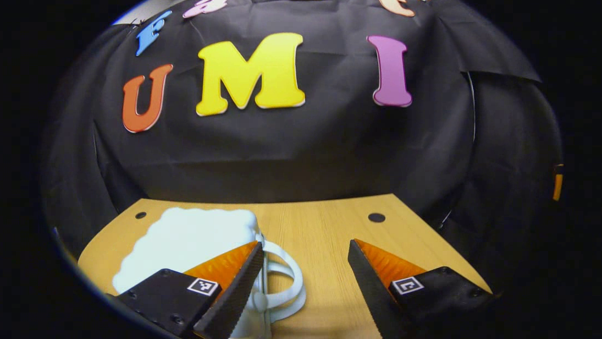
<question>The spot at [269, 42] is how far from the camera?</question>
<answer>It's roughly 39.6 cm from the lens.</answer>
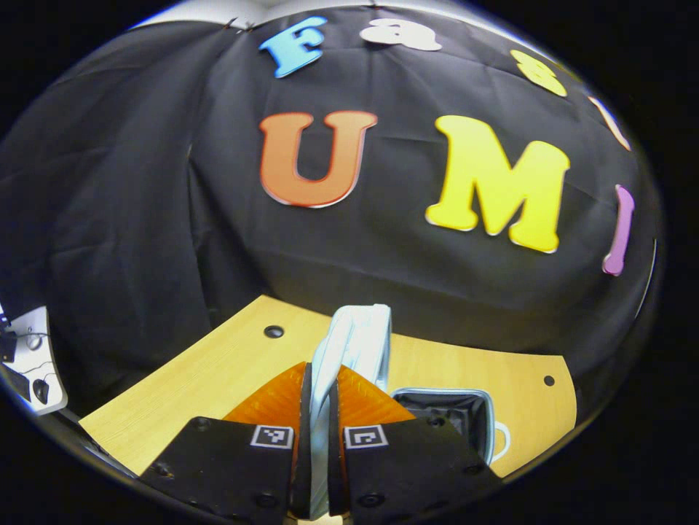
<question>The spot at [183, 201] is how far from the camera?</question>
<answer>It's roughly 53.7 cm from the lens.</answer>
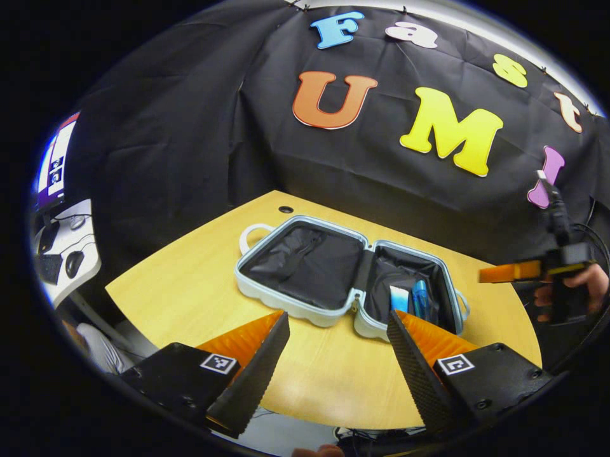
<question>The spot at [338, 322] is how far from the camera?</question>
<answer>It's roughly 32.5 cm from the lens.</answer>
